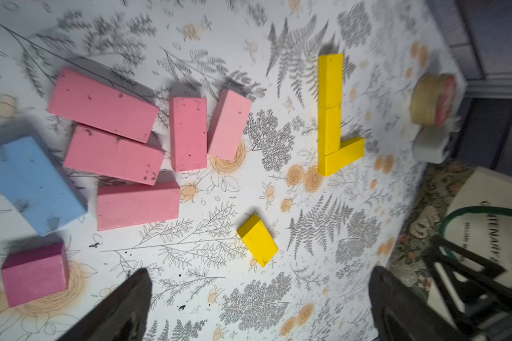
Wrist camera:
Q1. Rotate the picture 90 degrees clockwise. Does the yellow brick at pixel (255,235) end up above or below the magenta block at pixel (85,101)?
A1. below

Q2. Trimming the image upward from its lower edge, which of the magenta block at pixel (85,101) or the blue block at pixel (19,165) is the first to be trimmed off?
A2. the blue block

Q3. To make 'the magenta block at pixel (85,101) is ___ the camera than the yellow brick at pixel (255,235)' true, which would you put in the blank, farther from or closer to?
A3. closer to

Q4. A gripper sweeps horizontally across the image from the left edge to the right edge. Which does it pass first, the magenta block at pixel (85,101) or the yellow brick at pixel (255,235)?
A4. the magenta block

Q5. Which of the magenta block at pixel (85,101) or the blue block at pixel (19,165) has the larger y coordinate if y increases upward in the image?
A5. the magenta block

